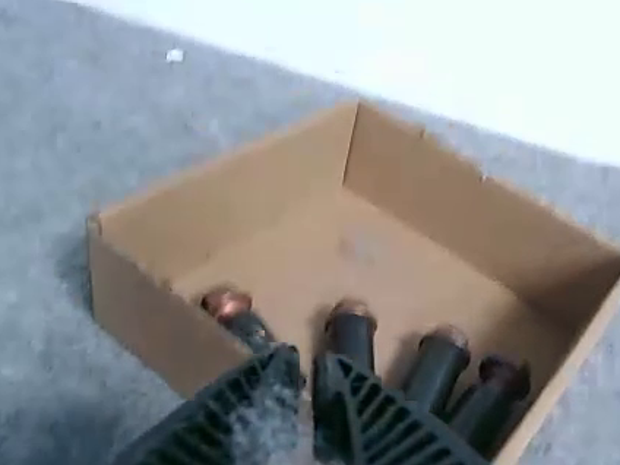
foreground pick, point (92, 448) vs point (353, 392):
Point (353, 392).
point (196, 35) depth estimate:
0.453 m.
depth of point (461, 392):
0.251 m.
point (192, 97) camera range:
0.393 m.
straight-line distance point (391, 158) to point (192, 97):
0.138 m.
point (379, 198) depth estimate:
0.332 m.
